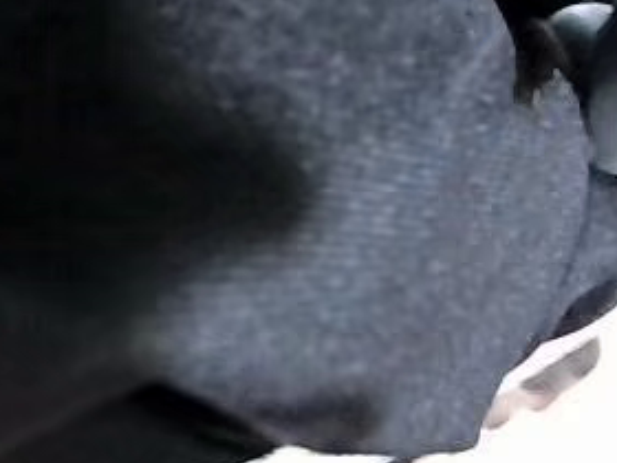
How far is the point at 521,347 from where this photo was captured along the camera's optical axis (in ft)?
0.340

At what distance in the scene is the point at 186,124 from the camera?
9.4 centimetres

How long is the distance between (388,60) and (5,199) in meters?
0.051

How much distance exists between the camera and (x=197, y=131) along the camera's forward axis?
0.308ft

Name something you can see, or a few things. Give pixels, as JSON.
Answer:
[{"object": "dark fabric", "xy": [155, 133]}]

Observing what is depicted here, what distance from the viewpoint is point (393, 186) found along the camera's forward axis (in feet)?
0.271

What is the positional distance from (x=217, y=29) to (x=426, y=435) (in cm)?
5.9

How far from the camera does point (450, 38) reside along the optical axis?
88mm

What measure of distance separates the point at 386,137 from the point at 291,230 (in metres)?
0.017

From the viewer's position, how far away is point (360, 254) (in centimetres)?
8.8

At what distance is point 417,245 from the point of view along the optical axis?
87mm

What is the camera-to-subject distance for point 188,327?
9.1 cm

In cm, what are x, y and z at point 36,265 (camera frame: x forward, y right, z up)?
(9.6, -3.3, -0.4)

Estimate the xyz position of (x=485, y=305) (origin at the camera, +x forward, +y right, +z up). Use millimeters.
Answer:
(98, 26, -11)

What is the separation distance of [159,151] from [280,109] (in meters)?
0.018
